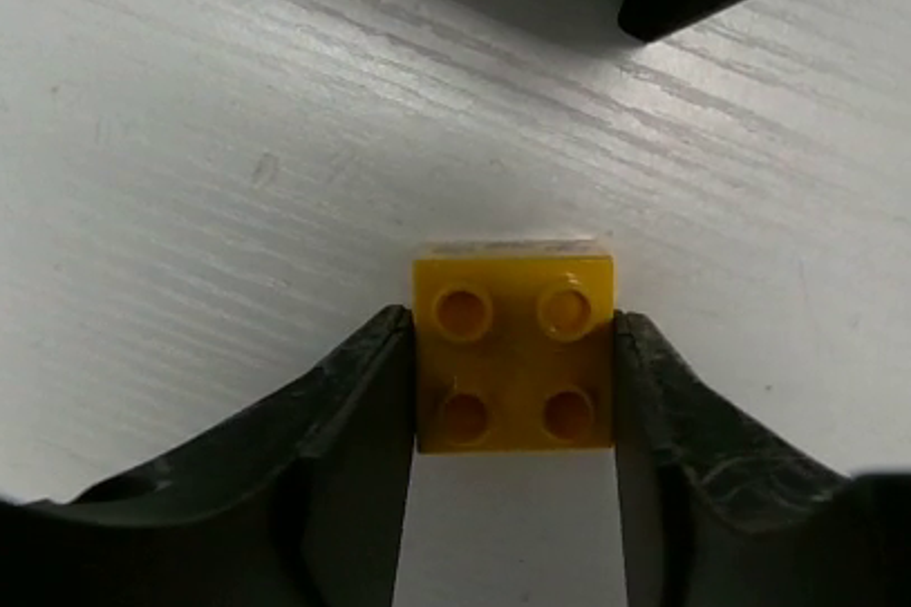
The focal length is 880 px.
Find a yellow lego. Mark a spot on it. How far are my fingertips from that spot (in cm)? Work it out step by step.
Where the fingertips would meet: pixel (515, 331), depth: about 14.9 cm
Yellow lego: pixel (511, 314), depth: about 14.1 cm
Ahead = object depth - fingertip depth = 14.1 - 14.9 = -0.8 cm
Right of the fingertips: about 0.0 cm
Down from the fingertips: about -0.4 cm
Straight-line distance = sqrt(ahead^2 + right^2 + down^2) = sqrt((-0.8)^2 + 0.0^2 + (-0.4)^2) = 0.9 cm
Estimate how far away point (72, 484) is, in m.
0.153
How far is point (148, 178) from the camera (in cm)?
14.9
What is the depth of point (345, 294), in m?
0.154
